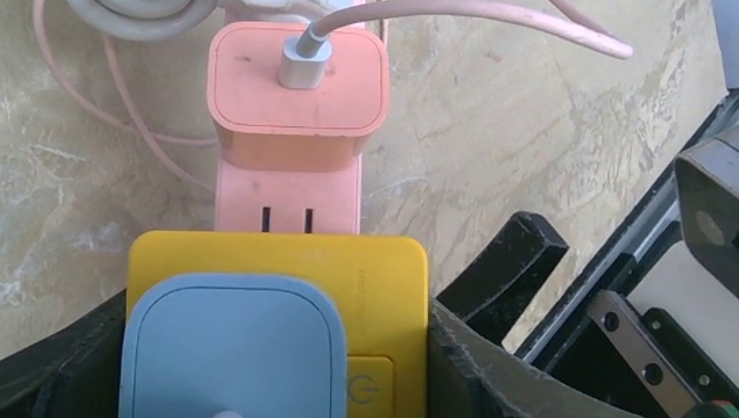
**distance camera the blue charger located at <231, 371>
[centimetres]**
About 9.3 cm.

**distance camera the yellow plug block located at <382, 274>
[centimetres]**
About 11.4 cm.

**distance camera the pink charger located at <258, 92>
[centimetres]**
About 13.6 cm.

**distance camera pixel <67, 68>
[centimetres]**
About 21.7 cm.

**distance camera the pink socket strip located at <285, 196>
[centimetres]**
About 17.0 cm.

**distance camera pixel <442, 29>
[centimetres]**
About 34.2 cm.

